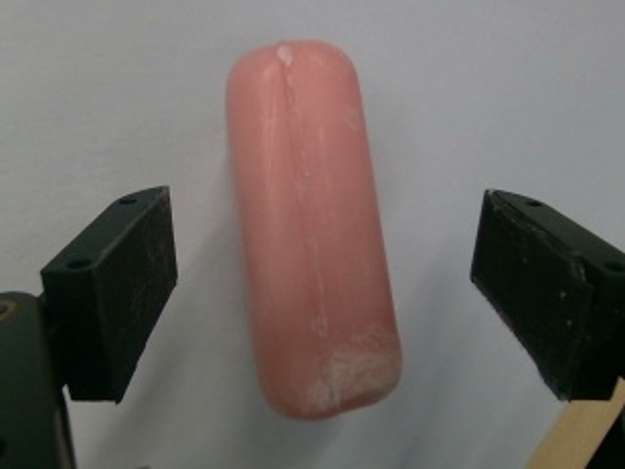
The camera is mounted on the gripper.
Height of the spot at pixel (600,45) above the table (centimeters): 0.0
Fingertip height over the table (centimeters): 3.4
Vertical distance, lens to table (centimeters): 13.8
